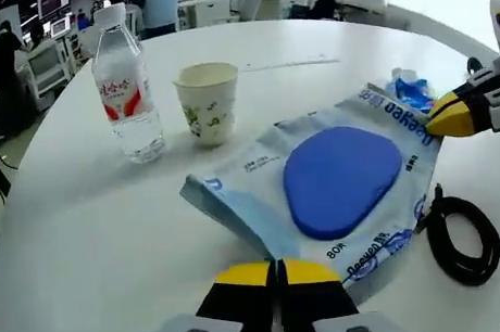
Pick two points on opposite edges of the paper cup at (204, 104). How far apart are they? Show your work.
Real size ≈ 5.7 cm
Endpoints: (180, 104), (234, 104)
Size in pixels = 234 - 180 = 54 px
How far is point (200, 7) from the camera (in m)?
2.367
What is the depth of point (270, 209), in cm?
14.3
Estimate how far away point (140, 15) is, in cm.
178.6
